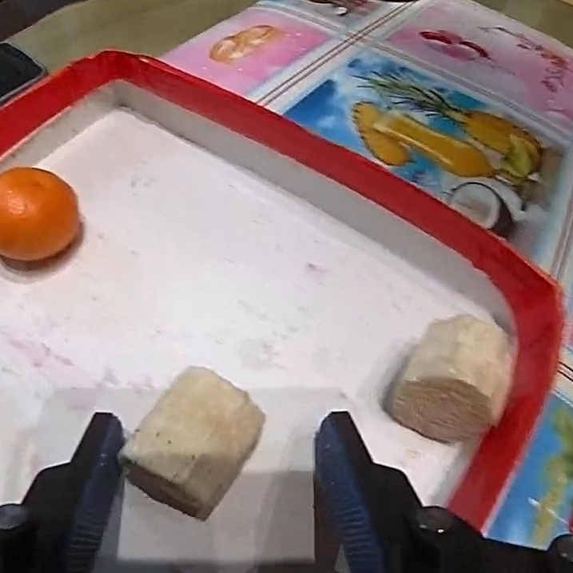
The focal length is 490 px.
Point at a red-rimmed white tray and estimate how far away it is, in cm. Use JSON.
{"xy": [244, 246], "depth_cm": 16.4}
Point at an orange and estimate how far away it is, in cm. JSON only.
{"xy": [30, 220], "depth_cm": 14.4}
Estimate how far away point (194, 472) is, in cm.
11.0
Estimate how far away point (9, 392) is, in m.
0.138
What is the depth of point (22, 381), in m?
0.140
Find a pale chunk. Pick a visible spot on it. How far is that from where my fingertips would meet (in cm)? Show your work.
Where the fingertips would meet: pixel (223, 436), depth ~ 12.9 cm
Pale chunk: pixel (199, 433), depth ~ 11.4 cm
Ahead = object depth - fingertip depth = 11.4 - 12.9 = -1.5 cm
Right of the fingertips ~ -0.6 cm
Down from the fingertips ~ -0.5 cm
Straight-line distance = sqrt(ahead**2 + right**2 + down**2) = sqrt((-1.5)**2 + (-0.6)**2 + (-0.5)**2) = 1.7 cm
